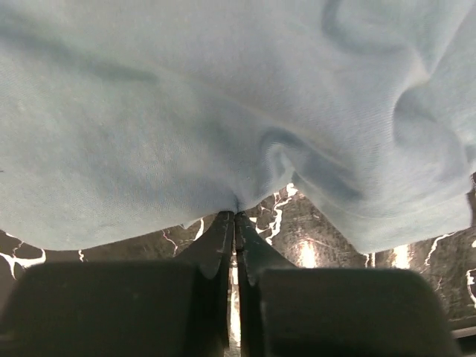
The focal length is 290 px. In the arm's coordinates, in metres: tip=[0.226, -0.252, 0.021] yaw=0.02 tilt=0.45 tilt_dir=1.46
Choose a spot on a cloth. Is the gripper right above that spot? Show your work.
Cloth: at (152, 115)
Where the gripper would land: (235, 218)
Error right in the picture ~ -0.037 m
Error up in the picture ~ 0.052 m
Picture right, in the arm's axes = (cos(yaw), sin(yaw)) = (cos(0.02), sin(0.02)) = (1.000, 0.020)
Picture up, in the arm's axes = (-sin(yaw), cos(yaw)) = (-0.020, 1.000)
Move = error right * picture right + error up * picture up = -0.037 * (1.000, 0.020) + 0.052 * (-0.020, 1.000) = (-0.038, 0.051) m
Goal = tip + move = (0.226, -0.252) + (-0.038, 0.051) = (0.188, -0.201) m
Distance to move = sqrt((-0.038)**2 + 0.051**2) = 0.064 m
Lined up (within 0.02 m)? 0.064 >= 0.02, so no
